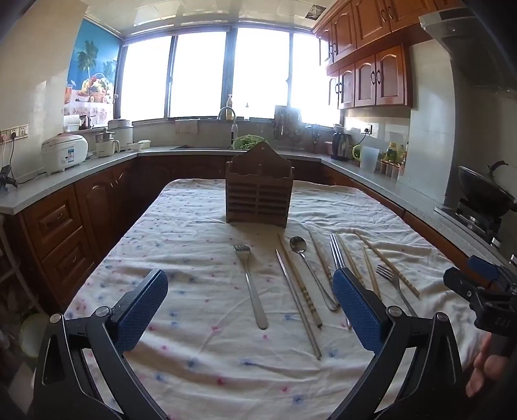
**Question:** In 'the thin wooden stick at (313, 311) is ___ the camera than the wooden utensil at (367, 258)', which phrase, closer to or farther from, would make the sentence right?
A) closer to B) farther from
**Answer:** A

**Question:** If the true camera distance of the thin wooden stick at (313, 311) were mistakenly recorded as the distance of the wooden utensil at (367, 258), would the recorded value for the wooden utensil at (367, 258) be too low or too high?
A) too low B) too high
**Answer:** A

